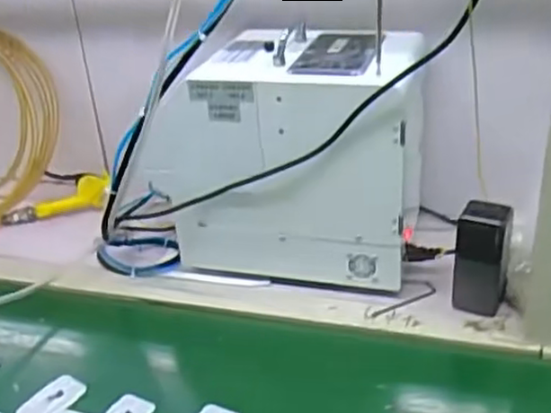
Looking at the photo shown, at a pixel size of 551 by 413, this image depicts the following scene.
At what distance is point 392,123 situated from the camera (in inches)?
28.75

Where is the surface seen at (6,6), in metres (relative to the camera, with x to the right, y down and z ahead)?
(-0.404, -0.300, 1.012)

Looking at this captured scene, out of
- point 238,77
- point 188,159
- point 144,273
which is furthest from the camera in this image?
point 144,273

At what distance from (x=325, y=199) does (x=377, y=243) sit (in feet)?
0.26

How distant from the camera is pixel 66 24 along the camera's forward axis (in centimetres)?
103.9

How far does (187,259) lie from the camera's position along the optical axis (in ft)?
2.94

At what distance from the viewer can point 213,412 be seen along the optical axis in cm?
70.6

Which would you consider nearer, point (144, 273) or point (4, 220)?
point (144, 273)

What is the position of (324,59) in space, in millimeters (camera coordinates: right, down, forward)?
(58, -173, 792)

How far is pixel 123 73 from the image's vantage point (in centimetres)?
110.3

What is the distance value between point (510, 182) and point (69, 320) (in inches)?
23.78

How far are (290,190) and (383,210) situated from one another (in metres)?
0.12

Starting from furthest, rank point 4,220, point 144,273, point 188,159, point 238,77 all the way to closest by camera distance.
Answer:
point 4,220
point 144,273
point 188,159
point 238,77

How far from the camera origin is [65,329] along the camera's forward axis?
0.88m

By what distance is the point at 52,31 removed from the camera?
1041mm

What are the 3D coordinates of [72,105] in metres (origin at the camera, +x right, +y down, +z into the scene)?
(-0.326, -0.162, 1.081)

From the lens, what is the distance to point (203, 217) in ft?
2.86

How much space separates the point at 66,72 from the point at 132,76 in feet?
0.34

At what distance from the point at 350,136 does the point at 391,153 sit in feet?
0.16

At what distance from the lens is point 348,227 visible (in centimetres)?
80.2

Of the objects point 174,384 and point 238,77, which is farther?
point 174,384

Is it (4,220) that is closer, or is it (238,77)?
(238,77)

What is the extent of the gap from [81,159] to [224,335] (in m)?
0.40
